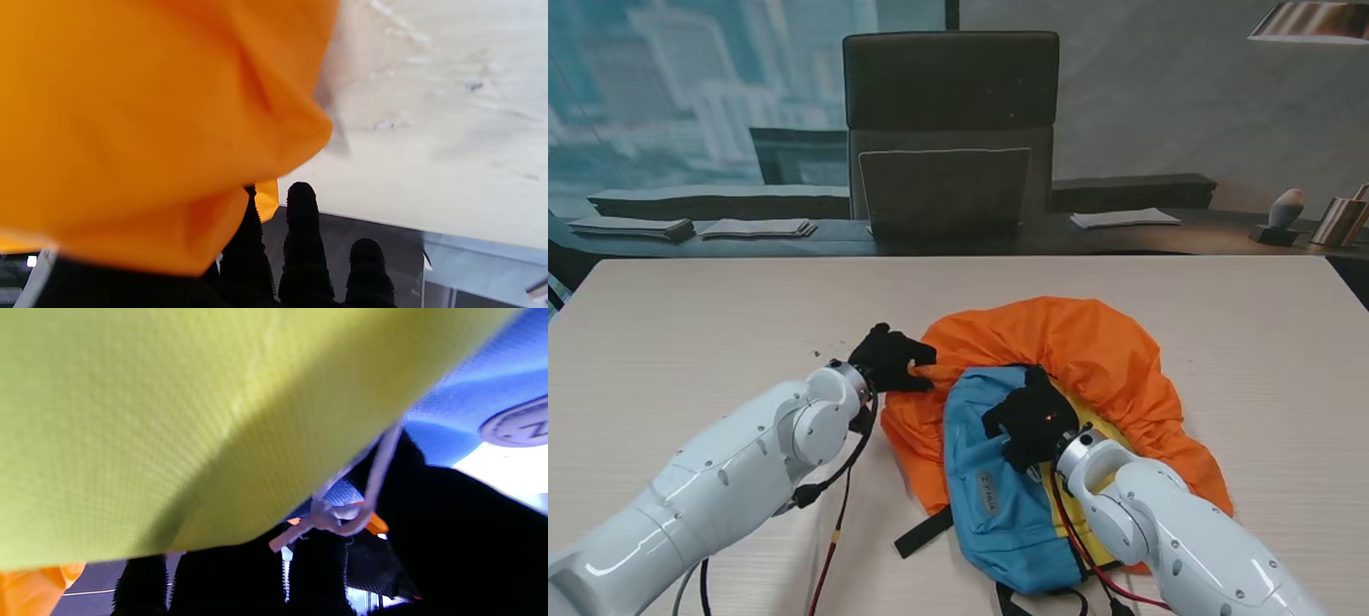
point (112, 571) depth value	18 in
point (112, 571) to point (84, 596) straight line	2 in
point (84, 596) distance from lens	17 in
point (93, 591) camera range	18 in
